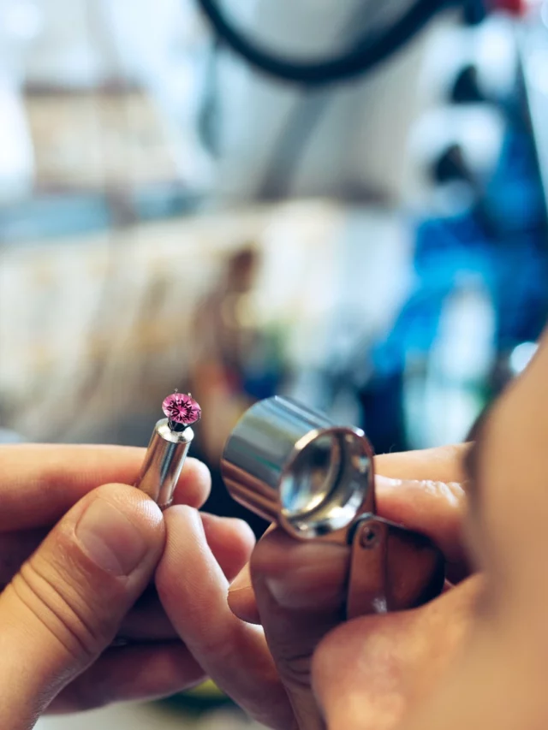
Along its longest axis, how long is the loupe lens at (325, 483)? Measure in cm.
around 2.0 cm

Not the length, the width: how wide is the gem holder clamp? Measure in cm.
Close to 0.8 cm.

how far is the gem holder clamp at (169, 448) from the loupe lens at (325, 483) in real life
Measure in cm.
My estimate is 4.9 cm.

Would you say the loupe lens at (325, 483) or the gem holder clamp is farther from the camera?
The gem holder clamp is deeper.

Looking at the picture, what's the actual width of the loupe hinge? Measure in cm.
Something like 0.7 cm.

